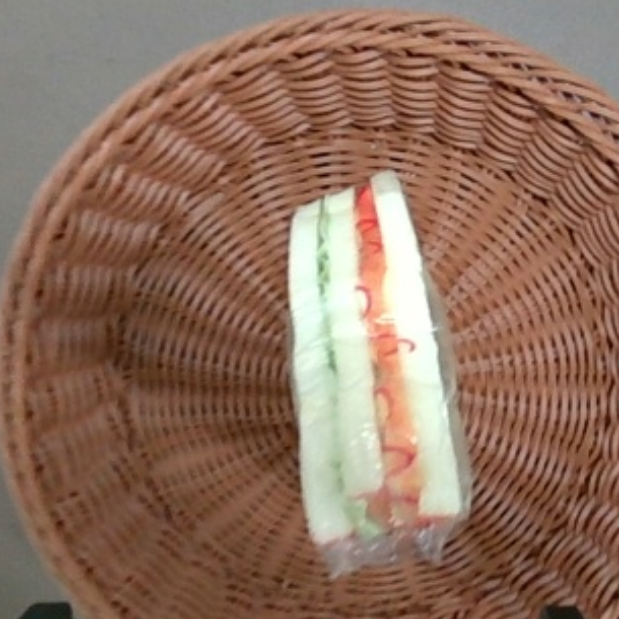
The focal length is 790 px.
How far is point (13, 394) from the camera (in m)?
0.31
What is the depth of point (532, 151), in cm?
31.3
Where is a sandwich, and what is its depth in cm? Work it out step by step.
Location: (370, 364)
Edge pixels: (293, 384), (452, 362)
Apparent size = √((452 − 293)² + (384 − 362)²) = 161 px
Actual size ≈ 5.4 cm
Depth = focal length × actual size ÷ apparent size = 790 × 5.4 ÷ 161 = 26.5 cm
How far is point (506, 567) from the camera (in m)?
0.36
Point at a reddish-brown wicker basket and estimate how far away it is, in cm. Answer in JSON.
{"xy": [122, 274], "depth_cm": 33.9}
